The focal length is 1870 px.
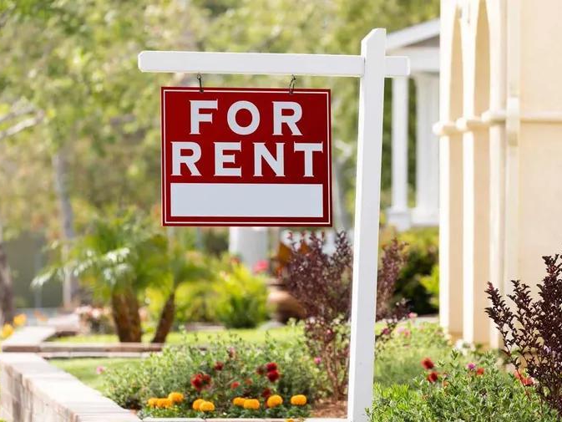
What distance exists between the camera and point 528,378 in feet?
38.3

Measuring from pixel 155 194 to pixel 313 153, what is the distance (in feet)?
150

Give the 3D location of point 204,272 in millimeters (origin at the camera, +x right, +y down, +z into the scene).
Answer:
(-854, 687, 20760)

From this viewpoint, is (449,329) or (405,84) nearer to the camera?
(449,329)

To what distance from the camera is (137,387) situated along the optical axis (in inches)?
527

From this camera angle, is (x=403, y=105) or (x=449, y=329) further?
(x=403, y=105)

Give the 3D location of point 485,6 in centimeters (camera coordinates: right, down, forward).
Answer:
(183, -183, 1669)

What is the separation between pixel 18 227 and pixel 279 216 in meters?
46.5

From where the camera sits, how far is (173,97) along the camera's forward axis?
33.9 ft

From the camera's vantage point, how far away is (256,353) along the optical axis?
550 inches

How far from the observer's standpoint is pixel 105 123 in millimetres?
37335

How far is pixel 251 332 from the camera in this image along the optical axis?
2362 cm

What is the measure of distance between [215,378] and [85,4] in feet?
47.8

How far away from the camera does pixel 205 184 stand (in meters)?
10.4

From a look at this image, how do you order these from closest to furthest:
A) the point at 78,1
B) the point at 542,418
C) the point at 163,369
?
the point at 542,418 < the point at 163,369 < the point at 78,1

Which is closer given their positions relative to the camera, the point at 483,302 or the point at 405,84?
the point at 483,302

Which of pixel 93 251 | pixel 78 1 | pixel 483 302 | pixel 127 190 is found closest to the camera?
pixel 483 302

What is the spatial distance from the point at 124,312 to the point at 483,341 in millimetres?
4637

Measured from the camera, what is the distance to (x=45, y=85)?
29865 millimetres

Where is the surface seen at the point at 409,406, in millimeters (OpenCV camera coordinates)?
(668, 1016, 9707)

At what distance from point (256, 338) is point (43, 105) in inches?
369

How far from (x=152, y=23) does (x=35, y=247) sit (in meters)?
29.2

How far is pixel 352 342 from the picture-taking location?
1029cm
